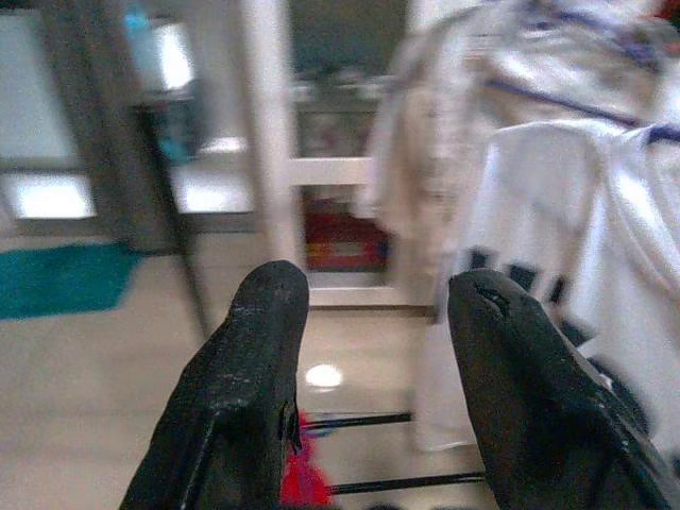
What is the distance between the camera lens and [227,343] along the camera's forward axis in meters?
0.07

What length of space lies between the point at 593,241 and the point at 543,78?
22.5 centimetres

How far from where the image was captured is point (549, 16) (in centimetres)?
43.1

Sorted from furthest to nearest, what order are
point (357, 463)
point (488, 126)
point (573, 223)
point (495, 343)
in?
point (357, 463), point (488, 126), point (573, 223), point (495, 343)

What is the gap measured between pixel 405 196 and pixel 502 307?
0.51 meters

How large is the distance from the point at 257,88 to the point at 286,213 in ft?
0.85

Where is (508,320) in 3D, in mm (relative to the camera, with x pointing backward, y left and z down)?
(-73, -27, 10)

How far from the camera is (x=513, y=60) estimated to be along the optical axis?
471 millimetres

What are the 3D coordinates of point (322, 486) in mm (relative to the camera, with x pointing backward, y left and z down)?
(-752, 42, 396)

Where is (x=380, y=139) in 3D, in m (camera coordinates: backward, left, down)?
(-0.588, -0.047, -0.163)

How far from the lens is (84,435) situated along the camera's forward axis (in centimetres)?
85.3

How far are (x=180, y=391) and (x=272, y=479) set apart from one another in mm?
23

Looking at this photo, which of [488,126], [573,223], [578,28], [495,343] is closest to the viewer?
[495,343]

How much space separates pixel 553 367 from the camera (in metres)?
0.06

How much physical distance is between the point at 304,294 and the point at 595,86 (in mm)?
453

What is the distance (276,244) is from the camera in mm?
979

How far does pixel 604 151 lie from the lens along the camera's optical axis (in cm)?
32.5

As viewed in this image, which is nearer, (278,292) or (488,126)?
(278,292)

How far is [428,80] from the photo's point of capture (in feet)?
1.64

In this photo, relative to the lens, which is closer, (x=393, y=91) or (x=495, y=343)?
(x=495, y=343)

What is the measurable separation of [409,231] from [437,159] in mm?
108

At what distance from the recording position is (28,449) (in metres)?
0.83

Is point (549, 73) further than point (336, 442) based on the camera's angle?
No
